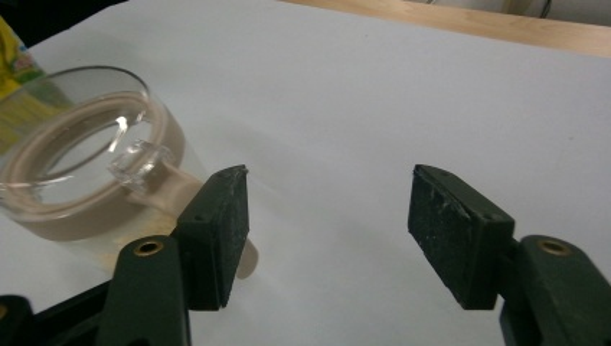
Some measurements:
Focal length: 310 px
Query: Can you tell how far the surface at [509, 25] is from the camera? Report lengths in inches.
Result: 13.5
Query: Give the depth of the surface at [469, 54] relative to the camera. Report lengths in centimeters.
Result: 28.8
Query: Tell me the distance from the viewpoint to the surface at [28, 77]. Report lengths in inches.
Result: 11.2
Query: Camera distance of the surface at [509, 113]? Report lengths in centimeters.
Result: 23.5
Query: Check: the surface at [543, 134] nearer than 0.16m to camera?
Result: nope
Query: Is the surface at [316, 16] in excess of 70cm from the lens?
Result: nope
